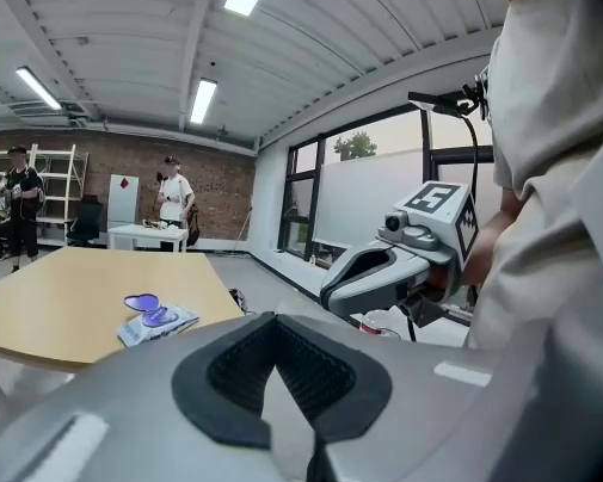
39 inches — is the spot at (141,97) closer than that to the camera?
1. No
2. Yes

1

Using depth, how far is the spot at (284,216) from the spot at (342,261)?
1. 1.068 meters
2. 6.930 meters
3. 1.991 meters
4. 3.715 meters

4

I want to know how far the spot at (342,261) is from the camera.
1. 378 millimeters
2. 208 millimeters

2

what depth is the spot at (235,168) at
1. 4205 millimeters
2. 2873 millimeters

1

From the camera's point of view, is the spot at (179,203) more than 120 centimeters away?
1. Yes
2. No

1

